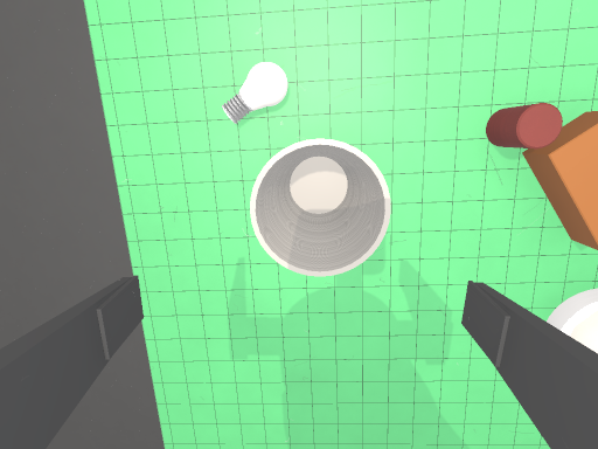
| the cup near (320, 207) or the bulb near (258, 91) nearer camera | The bulb |
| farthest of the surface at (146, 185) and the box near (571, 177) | The surface at (146, 185) |
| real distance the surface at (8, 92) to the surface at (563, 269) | 1.288 m |
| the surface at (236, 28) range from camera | 0.254 m |
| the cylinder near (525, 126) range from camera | 0.220 m |
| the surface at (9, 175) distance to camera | 1.009 m |
